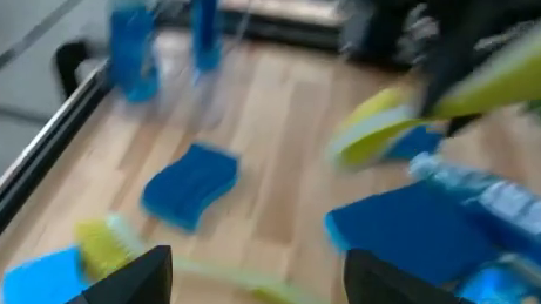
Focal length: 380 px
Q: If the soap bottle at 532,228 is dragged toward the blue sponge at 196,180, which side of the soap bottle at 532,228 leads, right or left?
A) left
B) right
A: A)
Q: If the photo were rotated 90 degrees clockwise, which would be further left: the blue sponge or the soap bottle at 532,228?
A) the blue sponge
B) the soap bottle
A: B)
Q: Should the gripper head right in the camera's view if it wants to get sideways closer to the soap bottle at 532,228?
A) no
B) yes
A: B)
